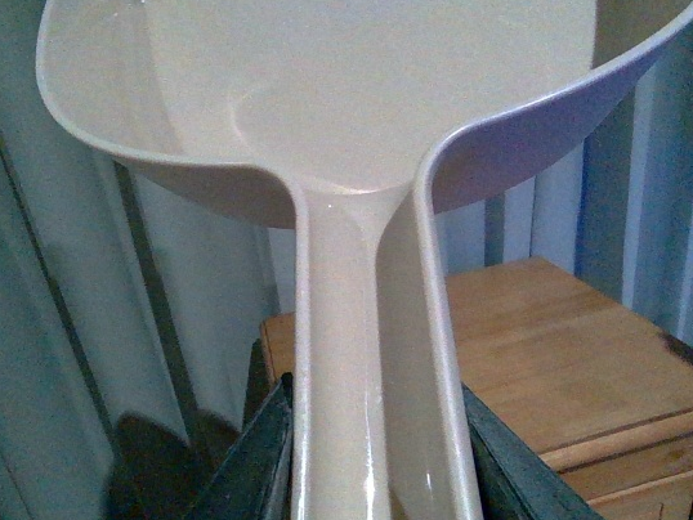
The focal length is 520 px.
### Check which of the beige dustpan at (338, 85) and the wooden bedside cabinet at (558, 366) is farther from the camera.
The wooden bedside cabinet

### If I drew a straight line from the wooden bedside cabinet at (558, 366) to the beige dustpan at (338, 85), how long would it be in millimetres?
514 millimetres

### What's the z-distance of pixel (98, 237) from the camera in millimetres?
691 millimetres

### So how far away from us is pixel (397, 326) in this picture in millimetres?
96 millimetres

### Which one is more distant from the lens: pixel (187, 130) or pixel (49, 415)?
Pixel (49, 415)

